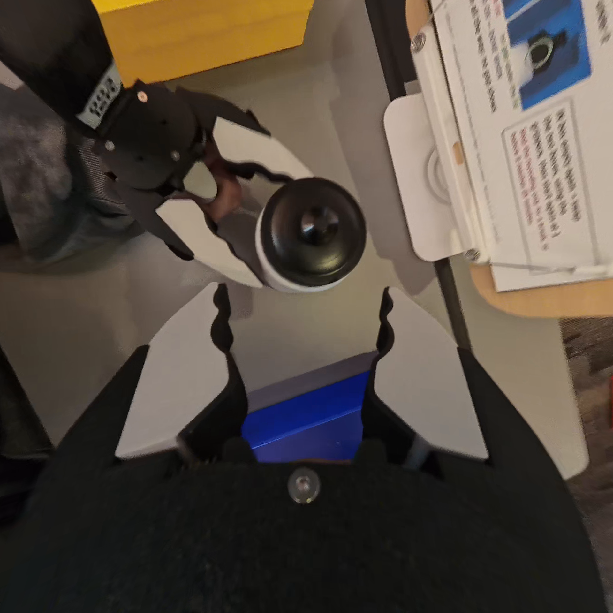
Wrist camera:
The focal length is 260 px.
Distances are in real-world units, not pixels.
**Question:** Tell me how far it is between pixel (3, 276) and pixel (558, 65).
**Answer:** I get 57.4 cm.

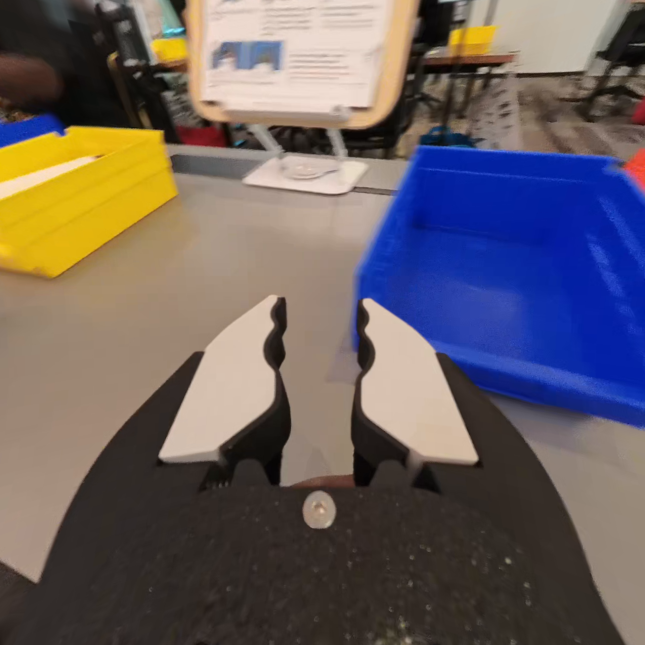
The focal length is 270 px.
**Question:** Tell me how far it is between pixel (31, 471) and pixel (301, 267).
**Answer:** I get 31.0 cm.

